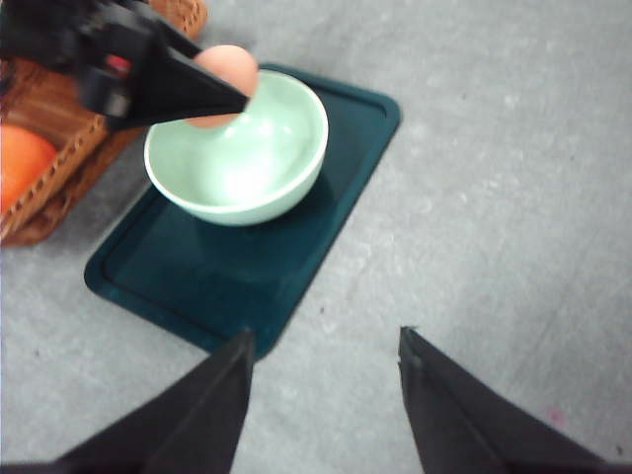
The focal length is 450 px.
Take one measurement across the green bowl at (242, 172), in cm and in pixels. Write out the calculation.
Physical size ~ 12.7 cm
Edges: (166, 196), (325, 114)
Apparent size = sqrt((325 - 166)**2 + (196 - 114)**2) = 179 px
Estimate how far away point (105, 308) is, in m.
0.334
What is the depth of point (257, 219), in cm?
31.4
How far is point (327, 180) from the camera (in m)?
0.370
